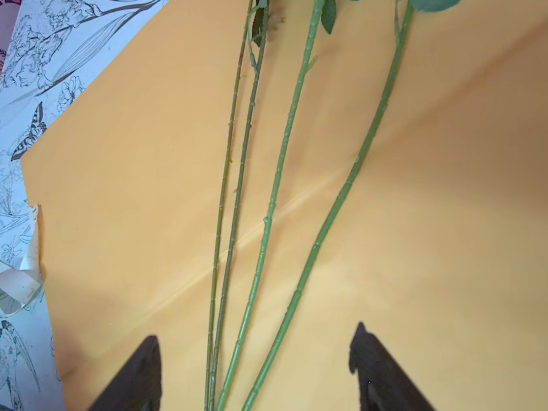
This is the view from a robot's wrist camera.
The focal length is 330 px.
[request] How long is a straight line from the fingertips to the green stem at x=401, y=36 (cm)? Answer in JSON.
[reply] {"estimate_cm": 24.8}
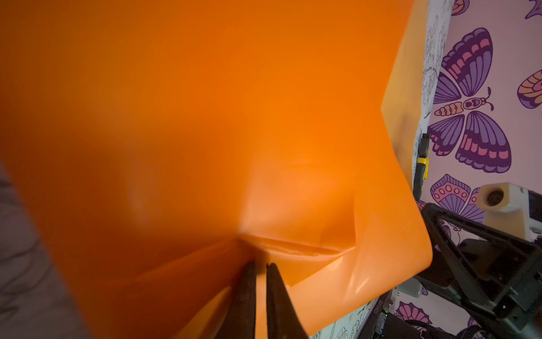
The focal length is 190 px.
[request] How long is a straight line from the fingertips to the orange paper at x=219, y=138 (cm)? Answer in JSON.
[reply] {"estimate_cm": 6.8}
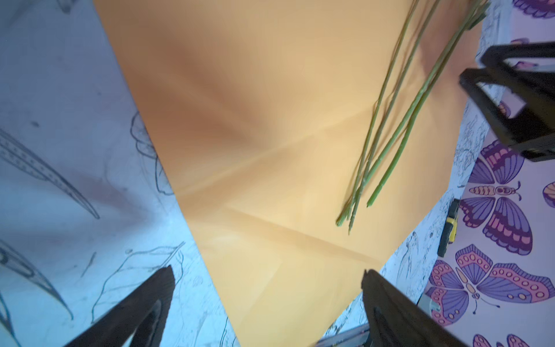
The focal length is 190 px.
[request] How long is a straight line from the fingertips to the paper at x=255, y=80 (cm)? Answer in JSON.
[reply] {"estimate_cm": 11.4}
